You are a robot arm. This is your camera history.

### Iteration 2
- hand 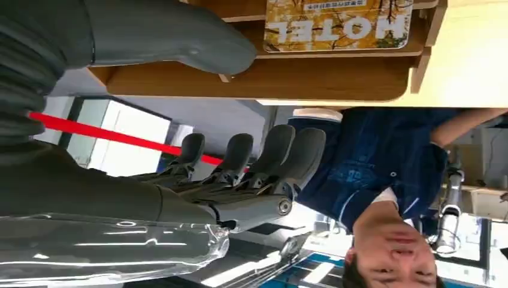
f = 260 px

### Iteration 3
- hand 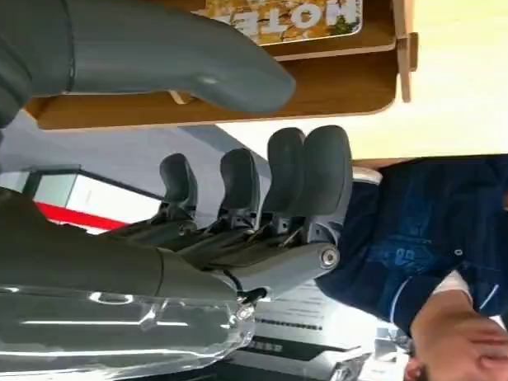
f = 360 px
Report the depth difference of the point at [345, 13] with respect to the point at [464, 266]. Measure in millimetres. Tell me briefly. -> I'd say -504 millimetres.
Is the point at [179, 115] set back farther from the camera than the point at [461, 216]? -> no

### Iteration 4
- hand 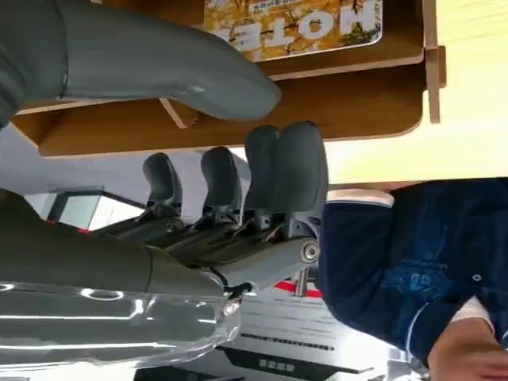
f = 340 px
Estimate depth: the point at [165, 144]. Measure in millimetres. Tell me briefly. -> Approximately 206 millimetres.

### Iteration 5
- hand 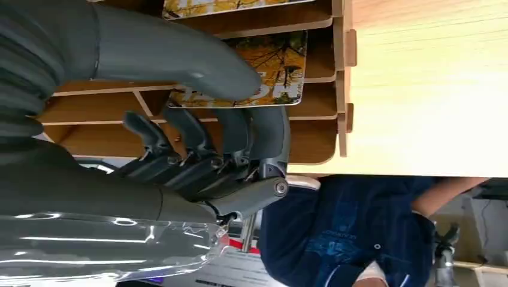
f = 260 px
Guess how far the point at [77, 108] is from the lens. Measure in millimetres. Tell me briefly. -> The point at [77, 108] sits about 195 millimetres away.
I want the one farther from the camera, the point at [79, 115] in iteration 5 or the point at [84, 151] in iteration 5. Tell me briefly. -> I think the point at [84, 151] in iteration 5.
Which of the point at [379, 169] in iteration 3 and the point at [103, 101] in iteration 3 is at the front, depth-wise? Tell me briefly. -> Closer: the point at [103, 101] in iteration 3
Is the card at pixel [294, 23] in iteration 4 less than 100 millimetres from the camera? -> no
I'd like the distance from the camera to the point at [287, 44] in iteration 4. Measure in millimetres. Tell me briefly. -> The depth is 125 millimetres.
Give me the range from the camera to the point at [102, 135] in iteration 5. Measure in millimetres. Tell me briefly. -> Close to 226 millimetres.
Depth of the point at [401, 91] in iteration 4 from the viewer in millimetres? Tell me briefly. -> About 167 millimetres from the camera.
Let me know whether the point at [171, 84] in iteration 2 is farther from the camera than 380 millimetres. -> no
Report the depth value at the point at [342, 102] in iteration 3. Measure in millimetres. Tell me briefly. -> Estimated at 198 millimetres.
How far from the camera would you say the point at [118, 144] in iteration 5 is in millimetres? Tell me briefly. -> I'd estimate 218 millimetres.
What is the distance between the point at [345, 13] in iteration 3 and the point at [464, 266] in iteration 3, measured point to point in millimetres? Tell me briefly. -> They're about 659 millimetres apart.
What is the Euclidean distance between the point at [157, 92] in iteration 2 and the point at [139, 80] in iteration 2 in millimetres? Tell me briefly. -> Somewhere around 24 millimetres.
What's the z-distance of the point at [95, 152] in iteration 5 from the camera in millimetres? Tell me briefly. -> Around 219 millimetres.
